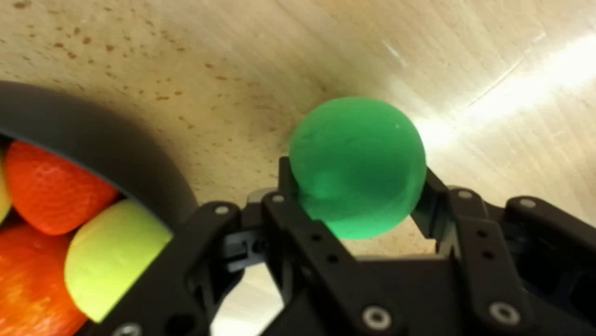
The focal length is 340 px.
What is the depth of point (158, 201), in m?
0.12
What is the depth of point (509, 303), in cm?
7.0
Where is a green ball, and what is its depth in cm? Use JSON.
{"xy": [357, 140], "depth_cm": 13.0}
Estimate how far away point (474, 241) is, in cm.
9.0
